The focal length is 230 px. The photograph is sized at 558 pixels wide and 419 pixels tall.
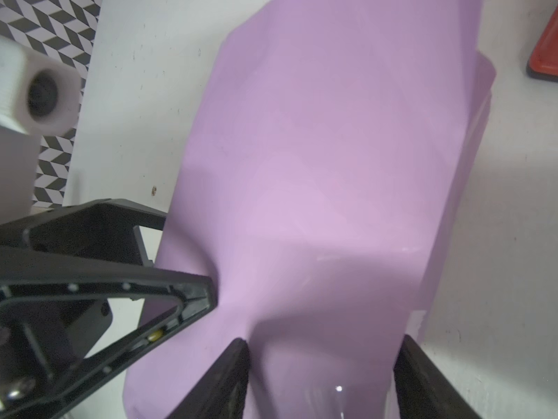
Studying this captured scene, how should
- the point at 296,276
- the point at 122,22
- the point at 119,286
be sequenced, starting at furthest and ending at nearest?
the point at 122,22 → the point at 119,286 → the point at 296,276

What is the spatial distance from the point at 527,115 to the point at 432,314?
0.109 metres

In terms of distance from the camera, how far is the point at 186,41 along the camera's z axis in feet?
1.045

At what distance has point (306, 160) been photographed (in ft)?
0.261

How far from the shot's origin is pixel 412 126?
61 mm

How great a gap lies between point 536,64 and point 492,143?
0.121 ft

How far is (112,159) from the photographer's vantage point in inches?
15.85

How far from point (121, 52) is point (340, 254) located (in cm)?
54.7

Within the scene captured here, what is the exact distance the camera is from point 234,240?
0.100m

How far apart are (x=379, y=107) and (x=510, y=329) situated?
12.1 cm

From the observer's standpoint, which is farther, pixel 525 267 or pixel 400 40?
pixel 525 267

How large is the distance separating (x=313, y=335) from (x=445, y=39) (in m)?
0.091

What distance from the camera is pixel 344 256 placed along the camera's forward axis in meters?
0.071

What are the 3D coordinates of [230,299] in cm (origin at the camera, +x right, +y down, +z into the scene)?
(-2.0, 3.6, 10.1)

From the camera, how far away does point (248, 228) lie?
9.5 cm

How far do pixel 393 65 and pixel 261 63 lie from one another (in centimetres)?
5.1

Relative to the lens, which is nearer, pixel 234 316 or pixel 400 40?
pixel 400 40

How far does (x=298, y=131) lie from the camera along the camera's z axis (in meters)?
0.083

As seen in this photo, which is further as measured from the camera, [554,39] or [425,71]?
[554,39]

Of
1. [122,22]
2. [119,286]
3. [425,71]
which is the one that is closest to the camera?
[425,71]

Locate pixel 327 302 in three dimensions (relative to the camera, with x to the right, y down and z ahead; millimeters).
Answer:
(16, 28, 74)

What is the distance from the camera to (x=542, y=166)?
0.100 m

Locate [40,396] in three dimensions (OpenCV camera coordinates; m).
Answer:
(-0.087, 0.064, 0.097)
